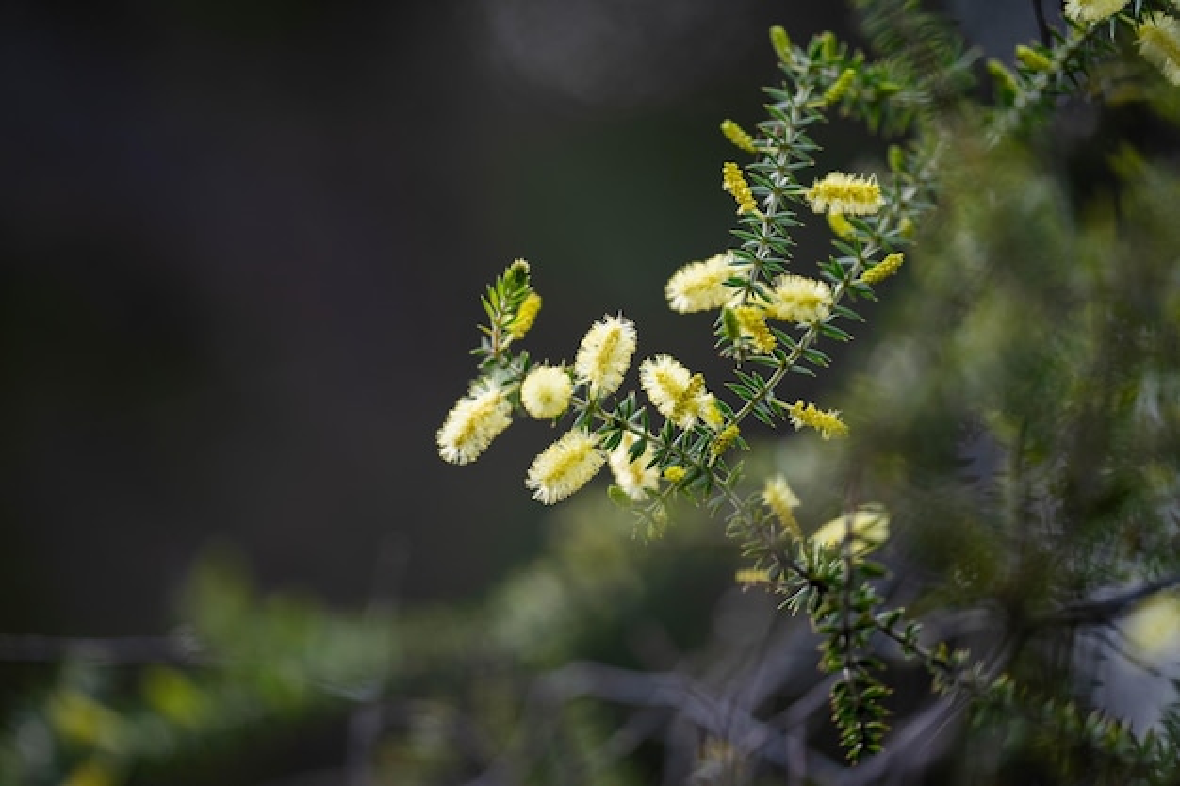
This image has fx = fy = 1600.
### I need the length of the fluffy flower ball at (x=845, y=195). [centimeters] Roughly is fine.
2 centimeters.

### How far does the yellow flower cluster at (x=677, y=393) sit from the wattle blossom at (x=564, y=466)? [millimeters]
34 millimeters.

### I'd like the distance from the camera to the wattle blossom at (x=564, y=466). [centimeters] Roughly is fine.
39 centimeters.

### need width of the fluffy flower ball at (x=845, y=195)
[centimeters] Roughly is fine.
1 centimeter.

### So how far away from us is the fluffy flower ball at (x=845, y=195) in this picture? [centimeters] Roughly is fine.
41 centimeters.

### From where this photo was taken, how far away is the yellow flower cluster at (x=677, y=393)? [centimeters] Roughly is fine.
40 centimeters.

